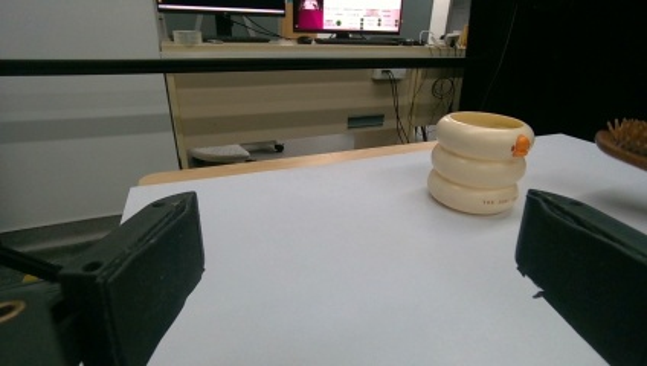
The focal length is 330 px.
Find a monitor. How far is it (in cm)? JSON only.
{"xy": [337, 17], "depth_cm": 174.8}
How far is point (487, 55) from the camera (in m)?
1.424
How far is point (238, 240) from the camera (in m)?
0.318
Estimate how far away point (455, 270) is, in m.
0.286
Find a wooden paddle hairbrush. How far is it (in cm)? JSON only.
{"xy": [621, 141], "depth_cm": 36.6}
